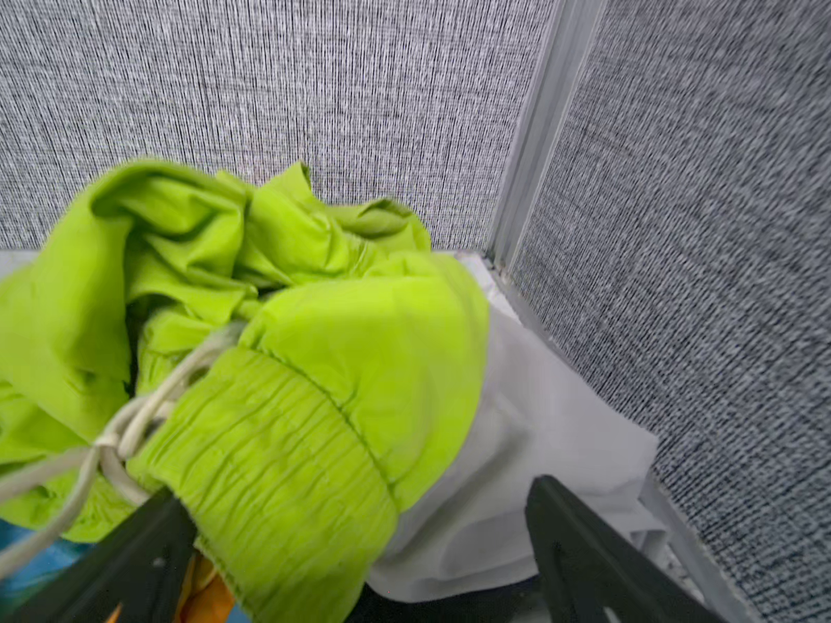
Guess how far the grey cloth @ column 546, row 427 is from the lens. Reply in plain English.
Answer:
Estimated at 195 mm.
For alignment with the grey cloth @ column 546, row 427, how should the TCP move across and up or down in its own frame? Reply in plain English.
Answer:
The gripper should go 104 mm to the right and 60 mm down.
